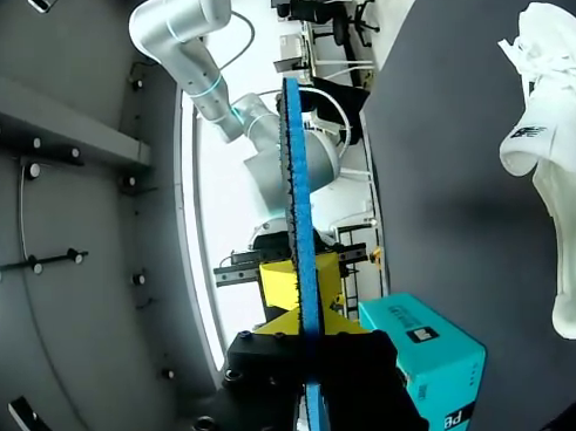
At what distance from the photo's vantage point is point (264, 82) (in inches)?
127.86

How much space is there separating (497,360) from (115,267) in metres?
3.248

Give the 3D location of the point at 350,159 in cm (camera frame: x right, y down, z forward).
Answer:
(77.1, -70.1, 298.2)

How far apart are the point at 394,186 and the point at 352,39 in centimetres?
341.2

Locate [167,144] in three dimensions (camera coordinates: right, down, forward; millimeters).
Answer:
(-1678, -957, 3023)

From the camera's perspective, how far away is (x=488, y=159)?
269 mm

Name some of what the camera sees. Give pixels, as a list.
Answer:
- insole (297, 196)

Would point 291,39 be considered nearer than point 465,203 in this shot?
No

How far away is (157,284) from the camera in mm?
2972

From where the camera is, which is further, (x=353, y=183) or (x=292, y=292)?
(x=353, y=183)

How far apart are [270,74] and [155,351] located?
4.287 m

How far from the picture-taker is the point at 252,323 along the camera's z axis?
3278 mm

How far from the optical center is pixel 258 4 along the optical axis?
3276mm

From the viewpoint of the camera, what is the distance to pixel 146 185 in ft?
9.802

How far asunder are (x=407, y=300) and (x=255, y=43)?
161.93 inches

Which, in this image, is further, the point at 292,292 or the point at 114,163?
the point at 114,163

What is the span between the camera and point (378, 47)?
86.19 inches

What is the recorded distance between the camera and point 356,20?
2.226 m
